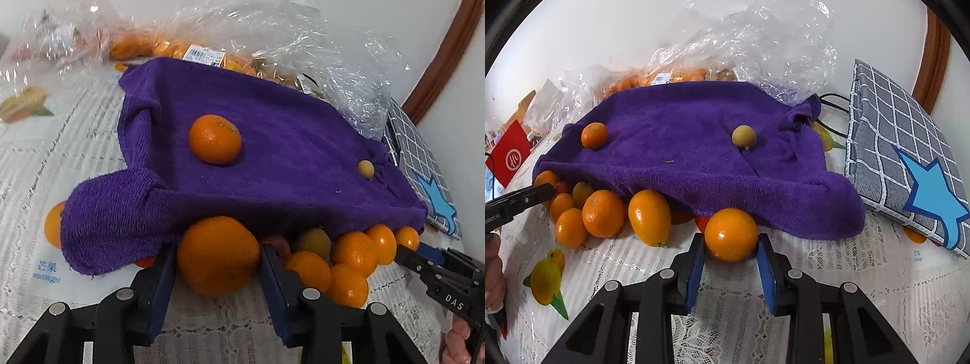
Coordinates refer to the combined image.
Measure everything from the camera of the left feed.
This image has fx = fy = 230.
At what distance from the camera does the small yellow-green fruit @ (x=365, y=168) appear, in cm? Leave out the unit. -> 24.6
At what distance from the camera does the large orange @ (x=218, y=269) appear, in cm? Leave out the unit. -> 9.8
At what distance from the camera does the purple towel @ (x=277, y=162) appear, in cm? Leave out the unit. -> 21.5
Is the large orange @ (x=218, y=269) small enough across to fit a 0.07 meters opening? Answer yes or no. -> yes
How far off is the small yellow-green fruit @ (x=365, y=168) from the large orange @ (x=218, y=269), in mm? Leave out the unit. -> 243
